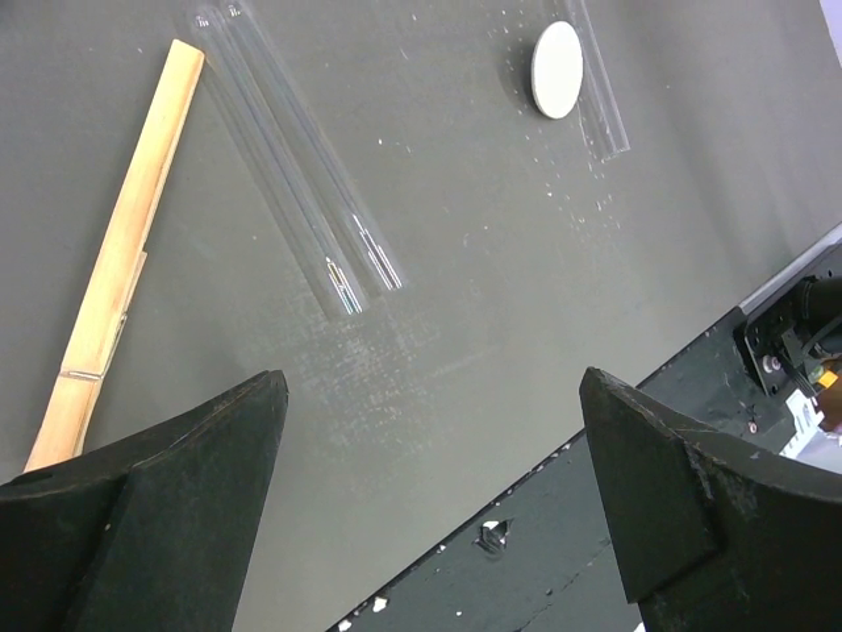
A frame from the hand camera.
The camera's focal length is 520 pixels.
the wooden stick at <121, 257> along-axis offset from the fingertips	5 cm.
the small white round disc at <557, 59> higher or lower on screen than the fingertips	Higher.
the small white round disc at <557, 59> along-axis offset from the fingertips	23 cm.
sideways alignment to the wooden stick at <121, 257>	Left: 11 cm.
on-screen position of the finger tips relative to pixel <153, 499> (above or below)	Above.
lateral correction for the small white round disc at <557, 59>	Right.
